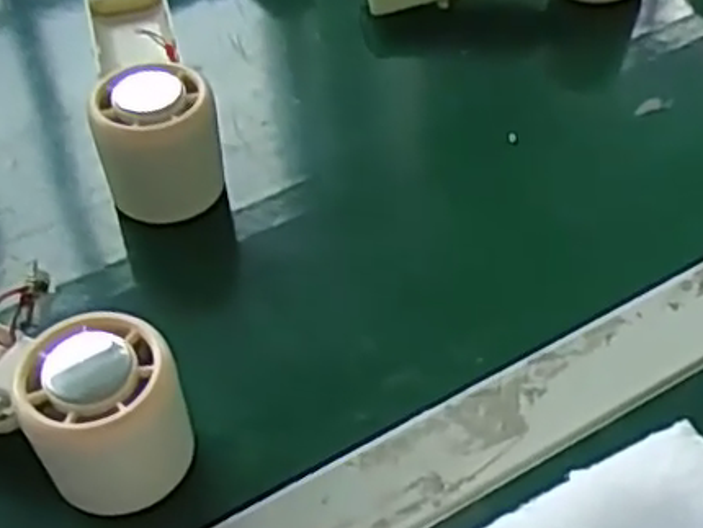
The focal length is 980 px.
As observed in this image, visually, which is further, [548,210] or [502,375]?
[548,210]

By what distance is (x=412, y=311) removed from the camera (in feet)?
1.381

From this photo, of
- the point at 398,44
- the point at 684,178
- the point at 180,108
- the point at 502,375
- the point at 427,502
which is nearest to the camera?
the point at 427,502

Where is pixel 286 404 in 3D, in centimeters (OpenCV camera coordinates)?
(-2.6, 5.7, 39.3)

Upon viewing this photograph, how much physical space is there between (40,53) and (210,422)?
47.9 centimetres

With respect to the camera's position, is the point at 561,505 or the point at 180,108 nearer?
the point at 561,505

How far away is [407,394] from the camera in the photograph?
39.5cm

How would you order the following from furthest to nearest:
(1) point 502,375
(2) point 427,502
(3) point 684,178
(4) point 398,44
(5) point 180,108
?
(4) point 398,44 → (3) point 684,178 → (5) point 180,108 → (1) point 502,375 → (2) point 427,502

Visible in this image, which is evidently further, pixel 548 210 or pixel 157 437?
pixel 548 210

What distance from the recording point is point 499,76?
0.539m

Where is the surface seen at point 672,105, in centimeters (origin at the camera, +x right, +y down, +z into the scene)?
(16.6, -8.2, 51.4)

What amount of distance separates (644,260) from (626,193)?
45 mm

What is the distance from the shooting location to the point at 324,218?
0.468 metres

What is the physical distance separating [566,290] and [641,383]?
56mm

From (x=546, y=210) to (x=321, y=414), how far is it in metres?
0.152

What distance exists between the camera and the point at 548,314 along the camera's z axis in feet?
1.364

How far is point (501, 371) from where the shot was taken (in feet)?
1.300

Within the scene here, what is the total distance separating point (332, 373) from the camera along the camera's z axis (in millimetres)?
402

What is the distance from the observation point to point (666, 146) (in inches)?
19.49

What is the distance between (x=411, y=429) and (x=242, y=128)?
0.202m

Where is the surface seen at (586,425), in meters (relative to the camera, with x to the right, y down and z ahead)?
(0.090, 0.062, 0.376)

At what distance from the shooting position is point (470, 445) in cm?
36.9
